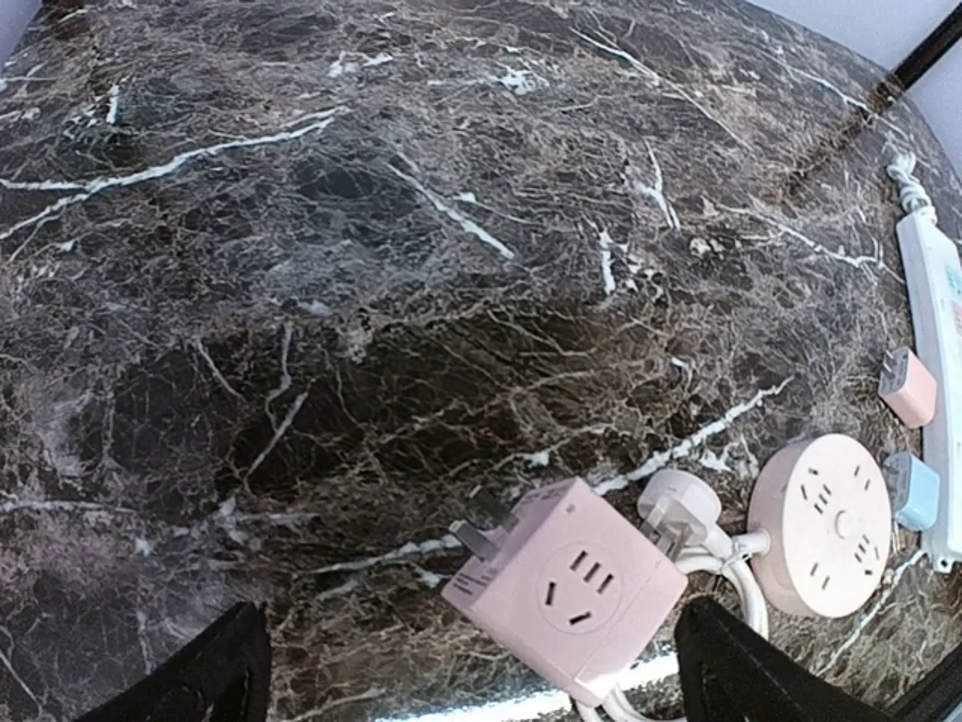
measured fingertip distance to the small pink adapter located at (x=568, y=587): 0.070m
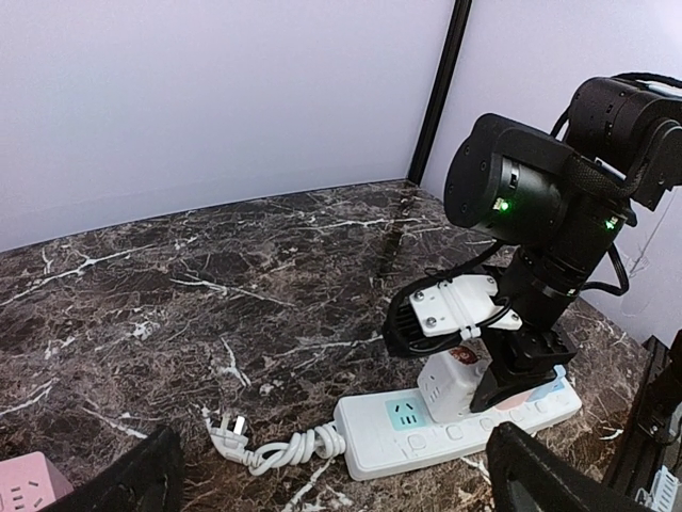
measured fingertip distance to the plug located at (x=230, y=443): 0.222m
